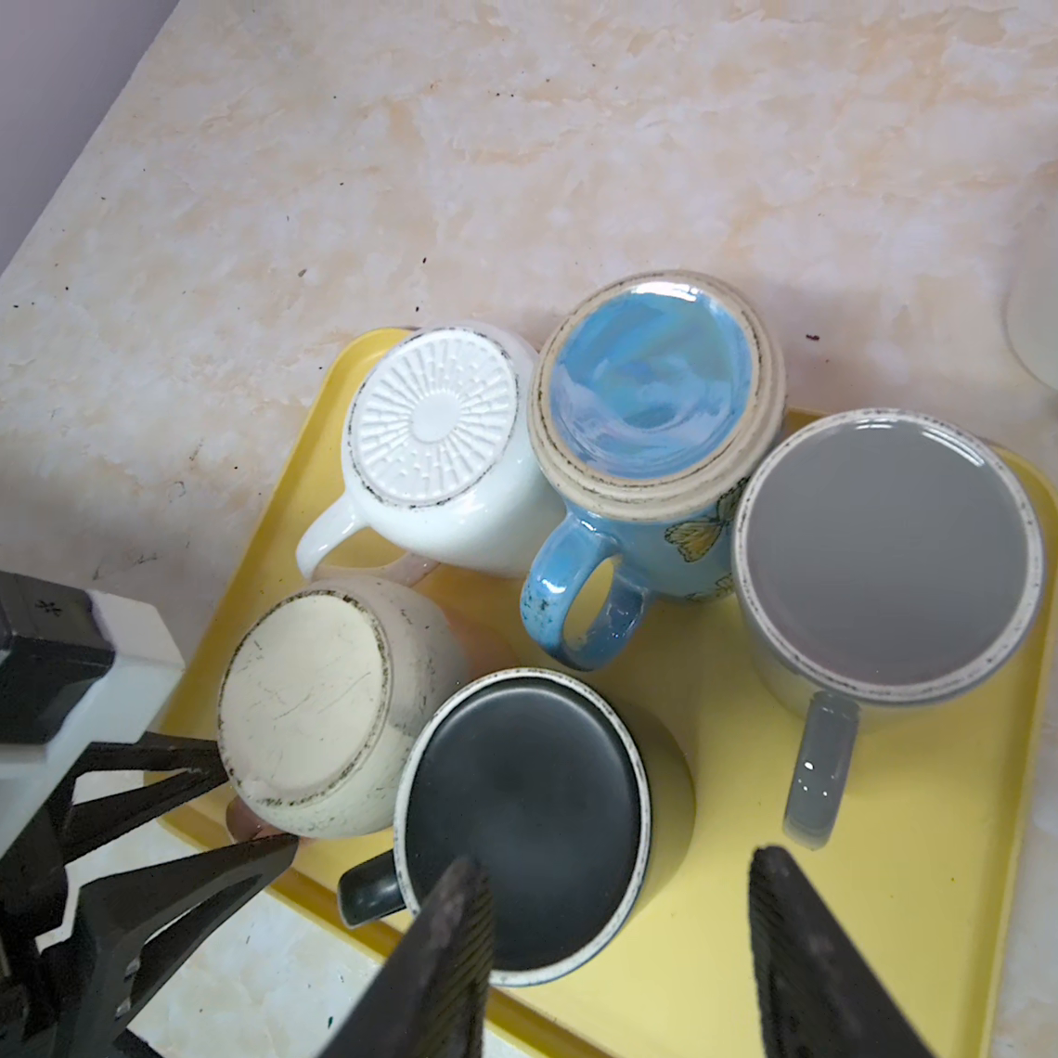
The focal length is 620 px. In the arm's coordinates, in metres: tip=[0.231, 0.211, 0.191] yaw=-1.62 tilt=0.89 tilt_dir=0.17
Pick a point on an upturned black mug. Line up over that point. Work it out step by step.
Upturned black mug: pixel (523, 819)
Spot straight below the gripper: (722, 832)
Offset right in the picture ≈ -0.049 m
Offset up in the picture ≈ 0.007 m
Picture right, in the arm's axes = (cos(yaw), sin(yaw)) = (cos(-1.62), sin(-1.62)) = (-0.049, -0.999)
Picture up, in the arm's axes = (-sin(yaw), cos(yaw)) = (0.999, -0.049)
Move = offset right × picture right + offset up × picture up = -0.049 × (-0.049, -0.999) + 0.007 × (0.999, -0.049) = (0.009, 0.049) m
Goal = tip + move = (0.231, 0.211) + (0.009, 0.049) = (0.240, 0.260) m
Length of the move = √(0.009² + 0.049²) = 0.050 m
Lined up already (within 0.02 m)? 0.050 ≥ 0.02, so no
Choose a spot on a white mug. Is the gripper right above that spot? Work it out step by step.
White mug: pixel (440, 424)
Spot straight below the gripper: (722, 832)
Offset right in the picture ≈ -0.091 m
Offset up in the picture ≈ 0.139 m
Picture right, in the arm's axes = (cos(yaw), sin(yaw)) = (cos(-1.62), sin(-1.62)) = (-0.049, -0.999)
Picture up, in the arm's axes = (-sin(yaw), cos(yaw)) = (0.999, -0.049)
Move = offset right × picture right + offset up × picture up = -0.091 × (-0.049, -0.999) + 0.139 × (0.999, -0.049) = (0.143, 0.084) m
Goal = tip + move = (0.231, 0.211) + (0.143, 0.084) = (0.374, 0.295) m
Length of the move = √(0.143² + 0.084²) = 0.166 m
Lined up (within 0.02 m)? 0.166 ≥ 0.02, so no
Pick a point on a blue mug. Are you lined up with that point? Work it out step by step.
Blue mug: pixel (653, 387)
Spot straight below the gripper: (722, 832)
Offset right in the picture ≈ -0.002 m
Offset up in the picture ≈ 0.123 m
Picture right, in the arm's axes = (cos(yaw), sin(yaw)) = (cos(-1.62), sin(-1.62)) = (-0.049, -0.999)
Picture up, in the arm's axes = (-sin(yaw), cos(yaw)) = (0.999, -0.049)
Move = offset right × picture right + offset up × picture up = -0.002 × (-0.049, -0.999) + 0.123 × (0.999, -0.049) = (0.123, -0.004) m
Goal = tip + move = (0.231, 0.211) + (0.123, -0.004) = (0.354, 0.207) m
Length of the move = √(0.123² + (-0.004)²) = 0.123 m
Lined up (within 0.02 m)? 0.123 ≥ 0.02, so no
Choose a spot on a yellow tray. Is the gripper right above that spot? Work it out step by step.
Yellow tray: pixel (955, 870)
Spot straight below the gripper: (722, 832)
Offset right in the picture ≈ 0.084 m
Offset up in the picture ≈ -0.012 m
Picture right, in the arm's axes = (cos(yaw), sin(yaw)) = (cos(-1.62), sin(-1.62)) = (-0.049, -0.999)
Picture up, in the arm's axes = (-sin(yaw), cos(yaw)) = (0.999, -0.049)
Move = offset right × picture right + offset up × picture up = 0.084 × (-0.049, -0.999) + (-0.012) × (0.999, -0.049) = (-0.016, -0.083) m
Goal = tip + move = (0.231, 0.211) + (-0.016, -0.083) = (0.215, 0.128) m
Length of the move = √((-0.016)² + (-0.083)²) = 0.085 m
Lined up (within 0.02 m)? 0.085 ≥ 0.02, so no
